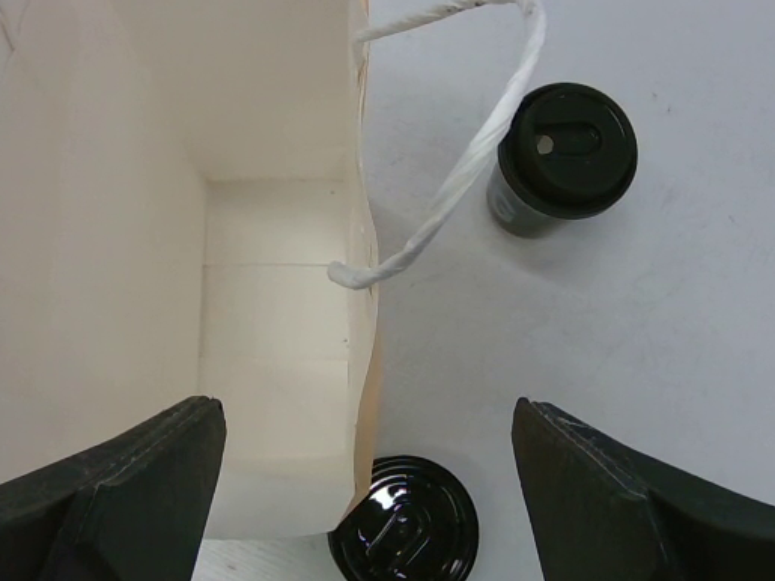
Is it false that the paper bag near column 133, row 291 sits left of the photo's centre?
no

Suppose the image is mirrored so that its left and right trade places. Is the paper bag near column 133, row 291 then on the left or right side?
right

